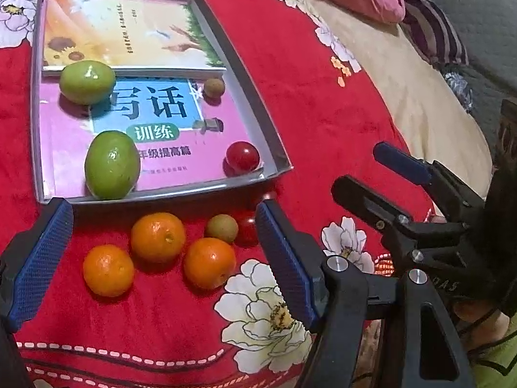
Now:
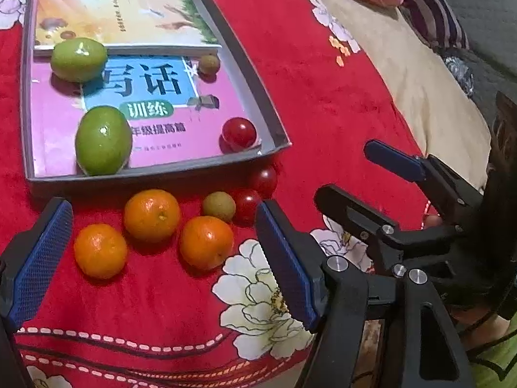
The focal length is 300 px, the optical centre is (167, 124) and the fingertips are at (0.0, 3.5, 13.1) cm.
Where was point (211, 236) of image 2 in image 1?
[215, 257]
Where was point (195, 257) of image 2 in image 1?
[199, 276]
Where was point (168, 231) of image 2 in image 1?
[174, 253]
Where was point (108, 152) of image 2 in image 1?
[117, 177]
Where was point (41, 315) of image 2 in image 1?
[49, 331]
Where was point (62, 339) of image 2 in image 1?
[71, 354]
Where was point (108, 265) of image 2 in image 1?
[116, 284]
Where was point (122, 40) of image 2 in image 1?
[129, 62]
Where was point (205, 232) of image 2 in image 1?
[209, 253]
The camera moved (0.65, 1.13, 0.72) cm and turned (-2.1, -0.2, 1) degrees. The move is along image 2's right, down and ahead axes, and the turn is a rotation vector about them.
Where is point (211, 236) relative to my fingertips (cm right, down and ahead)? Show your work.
Same point in image 1: (215, 257)
Lens distortion: too large to triangulate
Depth ~ 20.7 cm
Right of the camera ~ 3.2 cm
Down from the camera ~ 8.2 cm
From the fingertips = (right, down, depth) - fingertips = (3.2, 8.2, 20.7) - (0.0, 3.5, 13.1) = (3.2, 4.7, 7.6) cm
Between the fingers? no
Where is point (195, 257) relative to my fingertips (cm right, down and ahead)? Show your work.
Same point in image 1: (199, 276)
Lens distortion: too large to triangulate
Depth ~ 20.3 cm
Right of the camera ~ 2.0 cm
Down from the camera ~ 9.7 cm
From the fingertips = (right, down, depth) - fingertips = (2.0, 9.7, 20.3) - (0.0, 3.5, 13.1) = (2.0, 6.2, 7.2) cm
Between the fingers? no
